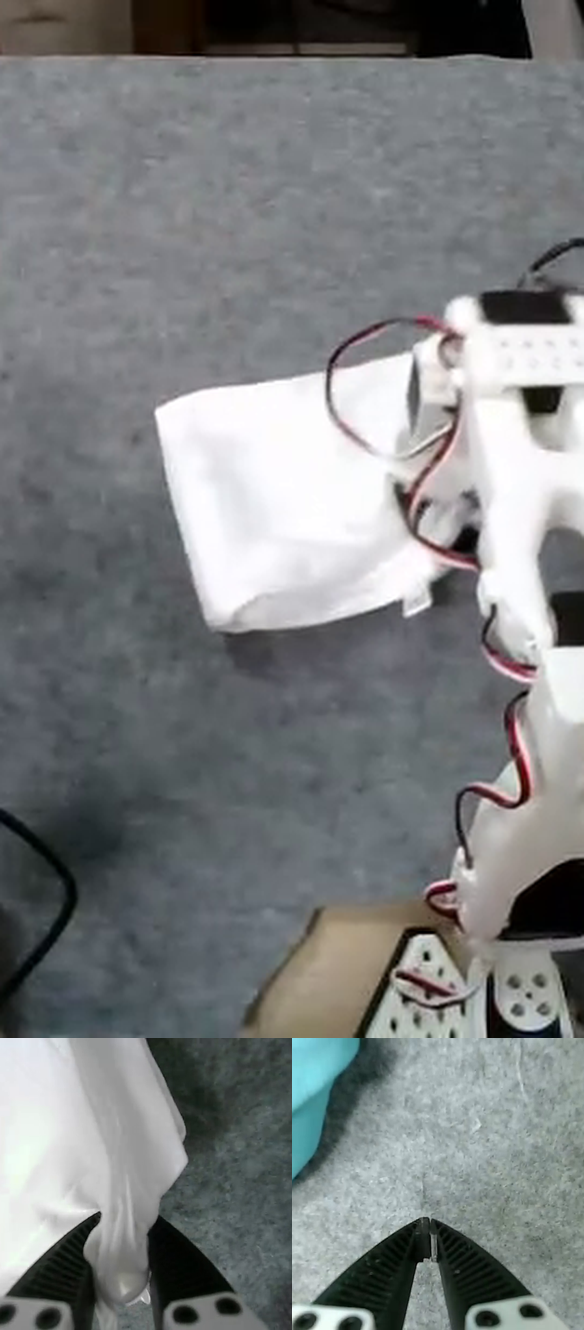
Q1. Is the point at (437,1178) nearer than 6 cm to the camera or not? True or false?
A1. false

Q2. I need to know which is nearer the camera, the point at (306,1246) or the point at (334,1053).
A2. the point at (334,1053)

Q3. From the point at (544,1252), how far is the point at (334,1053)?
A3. about 12.2 cm

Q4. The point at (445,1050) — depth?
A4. about 12.0 cm

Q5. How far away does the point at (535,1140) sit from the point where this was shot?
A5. about 12.6 cm

